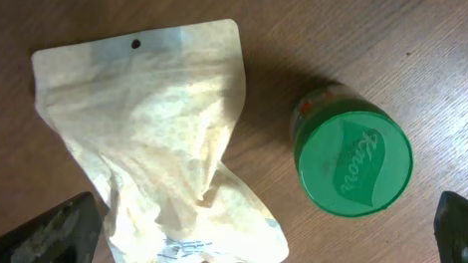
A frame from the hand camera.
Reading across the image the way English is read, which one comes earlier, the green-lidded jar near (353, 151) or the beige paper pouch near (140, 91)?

the beige paper pouch

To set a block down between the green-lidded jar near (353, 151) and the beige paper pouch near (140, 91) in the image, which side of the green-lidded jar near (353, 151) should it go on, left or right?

left

